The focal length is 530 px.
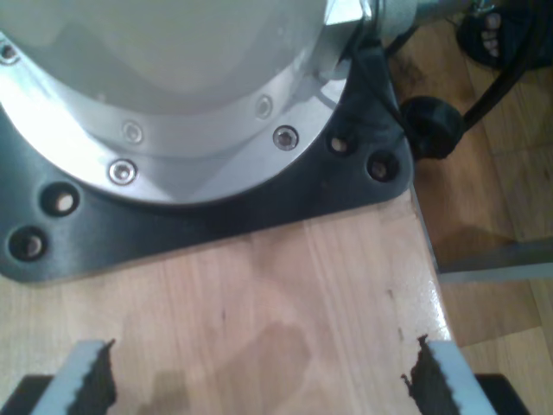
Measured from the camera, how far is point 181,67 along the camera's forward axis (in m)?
0.108

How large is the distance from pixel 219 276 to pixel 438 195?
0.859 m

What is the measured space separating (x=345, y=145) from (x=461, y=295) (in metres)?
0.850

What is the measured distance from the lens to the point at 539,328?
970 millimetres

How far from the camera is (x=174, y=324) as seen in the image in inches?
7.04

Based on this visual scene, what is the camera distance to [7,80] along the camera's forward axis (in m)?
0.169

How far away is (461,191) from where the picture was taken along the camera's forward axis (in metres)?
0.987

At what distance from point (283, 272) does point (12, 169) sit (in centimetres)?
9.7

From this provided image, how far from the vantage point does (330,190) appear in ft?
0.616

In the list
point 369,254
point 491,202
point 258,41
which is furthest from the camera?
point 491,202

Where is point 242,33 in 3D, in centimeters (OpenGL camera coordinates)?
(-0.7, 3.5, -10.5)

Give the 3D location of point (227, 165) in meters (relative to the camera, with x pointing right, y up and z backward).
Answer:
(-0.016, 0.015, -0.173)

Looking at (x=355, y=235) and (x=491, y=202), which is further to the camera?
(x=491, y=202)

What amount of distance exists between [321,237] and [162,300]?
0.195 feet

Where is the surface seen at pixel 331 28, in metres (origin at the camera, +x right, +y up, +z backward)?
(0.015, 0.051, -0.147)

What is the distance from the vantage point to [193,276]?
182 mm

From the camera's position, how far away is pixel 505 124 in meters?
1.014

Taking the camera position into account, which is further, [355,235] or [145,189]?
[355,235]

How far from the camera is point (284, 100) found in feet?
0.549

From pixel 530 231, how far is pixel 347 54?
0.944 meters

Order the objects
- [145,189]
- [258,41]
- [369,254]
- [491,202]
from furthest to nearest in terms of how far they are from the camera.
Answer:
[491,202] > [369,254] > [145,189] > [258,41]

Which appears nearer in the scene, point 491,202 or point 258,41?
point 258,41

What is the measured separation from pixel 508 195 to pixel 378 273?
2.963 feet
